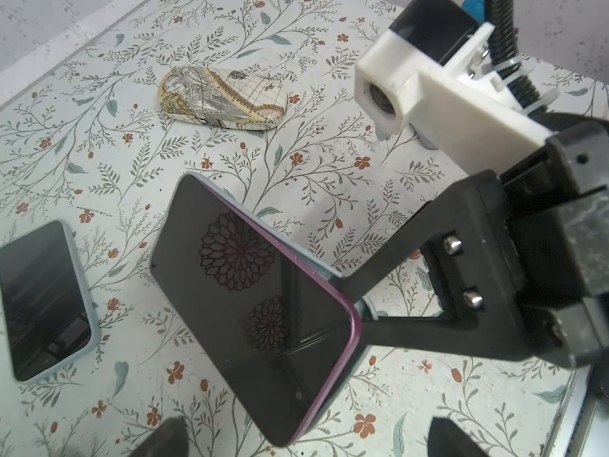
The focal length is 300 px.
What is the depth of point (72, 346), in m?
0.269
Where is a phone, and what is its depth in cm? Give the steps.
Position in the image: (51, 325)
Edge pixels: (3, 312), (86, 288)
Span in pixels = √((86 - 3)² + (312 - 288)²) = 86 px
Real span ≈ 7.8 cm
Distance = focal length · real span / span in pixels = 300 · 7.8 / 86 = 27.2 cm
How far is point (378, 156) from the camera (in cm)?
34.2
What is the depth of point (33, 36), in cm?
43.5
